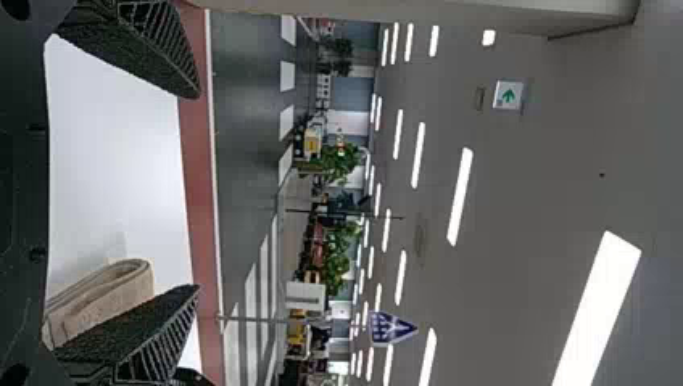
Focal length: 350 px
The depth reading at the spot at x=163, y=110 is 54 centimetres.
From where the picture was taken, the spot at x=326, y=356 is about 1048 centimetres away.
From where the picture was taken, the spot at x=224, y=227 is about 363 centimetres away.
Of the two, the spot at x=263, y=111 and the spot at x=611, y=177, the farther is the spot at x=263, y=111.
